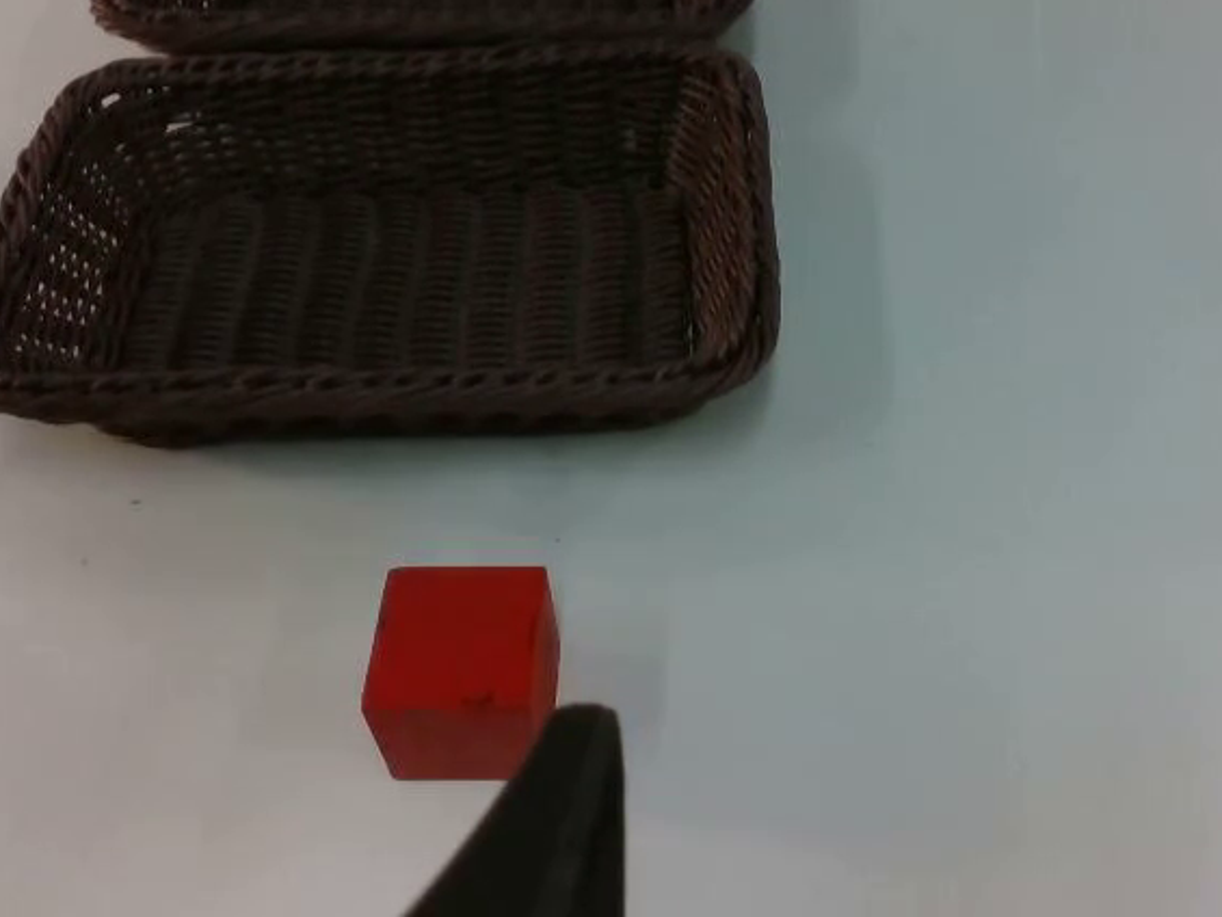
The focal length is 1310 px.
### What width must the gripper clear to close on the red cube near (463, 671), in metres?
Approx. 0.058 metres.

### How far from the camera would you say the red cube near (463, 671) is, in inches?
Approx. 15.0 inches.

